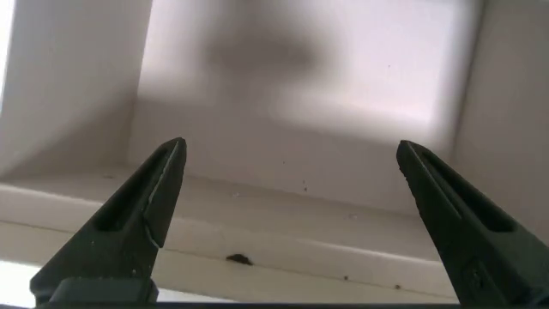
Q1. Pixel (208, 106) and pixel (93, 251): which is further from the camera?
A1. pixel (208, 106)

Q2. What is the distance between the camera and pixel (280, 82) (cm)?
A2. approximately 28.0 cm

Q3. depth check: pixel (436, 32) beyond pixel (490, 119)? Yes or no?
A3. yes

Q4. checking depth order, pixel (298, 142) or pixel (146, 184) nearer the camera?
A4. pixel (146, 184)

